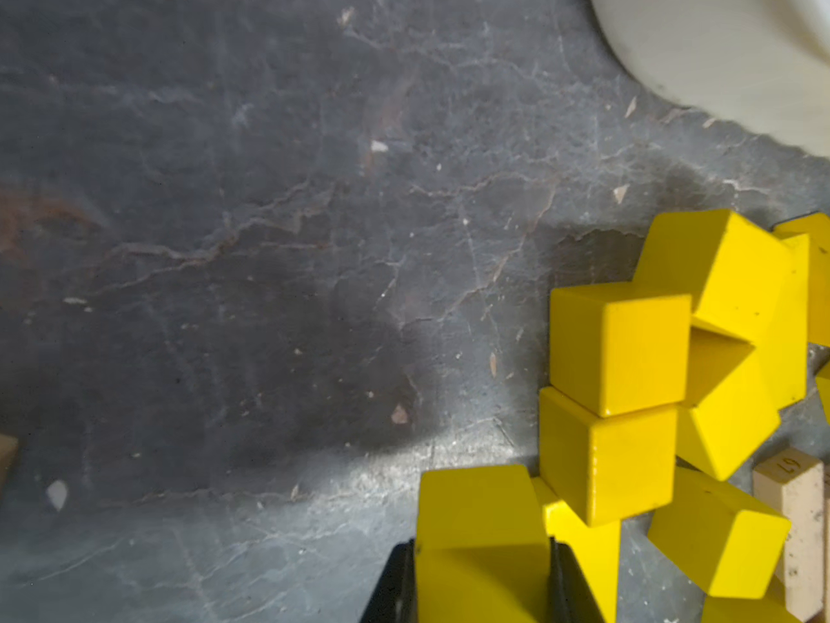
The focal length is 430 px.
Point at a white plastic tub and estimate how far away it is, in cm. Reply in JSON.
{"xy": [741, 31], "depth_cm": 9.0}
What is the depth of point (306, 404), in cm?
11.5
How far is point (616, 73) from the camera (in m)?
0.131
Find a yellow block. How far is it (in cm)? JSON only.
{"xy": [483, 543], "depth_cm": 7.9}
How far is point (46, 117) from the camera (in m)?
0.087
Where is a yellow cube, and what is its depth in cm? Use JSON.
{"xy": [711, 258], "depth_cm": 12.1}
